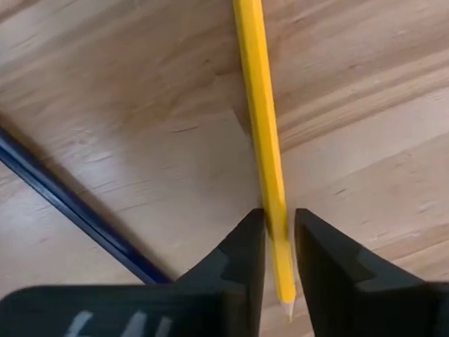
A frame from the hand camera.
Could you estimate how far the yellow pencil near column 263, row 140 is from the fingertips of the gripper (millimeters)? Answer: 31
